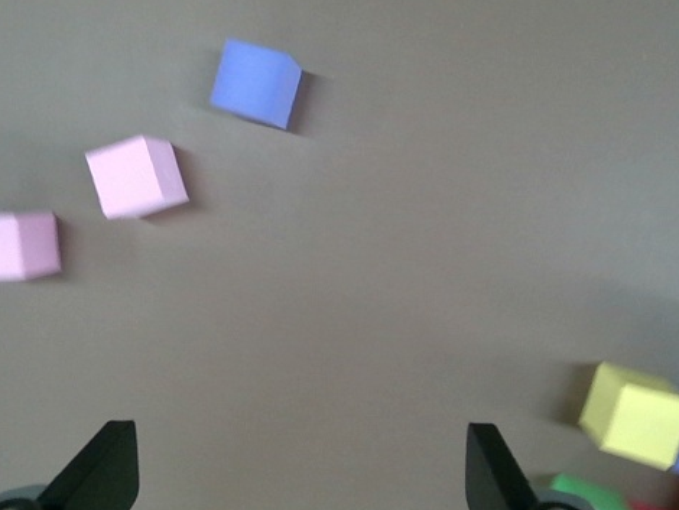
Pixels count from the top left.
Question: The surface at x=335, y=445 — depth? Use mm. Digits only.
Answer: 583

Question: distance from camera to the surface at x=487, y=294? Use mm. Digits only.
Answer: 549

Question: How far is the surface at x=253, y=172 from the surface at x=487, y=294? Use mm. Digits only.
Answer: 262

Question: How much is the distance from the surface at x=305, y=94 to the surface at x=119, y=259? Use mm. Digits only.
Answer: 260

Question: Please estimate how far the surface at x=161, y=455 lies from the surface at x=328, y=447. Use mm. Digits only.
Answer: 184

